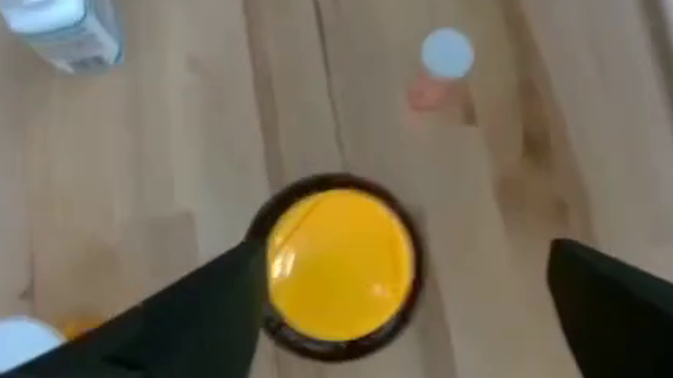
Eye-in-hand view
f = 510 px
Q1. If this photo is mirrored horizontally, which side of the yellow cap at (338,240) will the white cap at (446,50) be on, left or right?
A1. left

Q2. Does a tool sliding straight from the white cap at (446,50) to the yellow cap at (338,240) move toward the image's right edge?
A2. no

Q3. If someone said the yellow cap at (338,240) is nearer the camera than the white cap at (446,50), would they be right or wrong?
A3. right

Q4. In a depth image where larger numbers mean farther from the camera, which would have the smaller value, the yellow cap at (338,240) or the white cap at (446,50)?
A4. the yellow cap

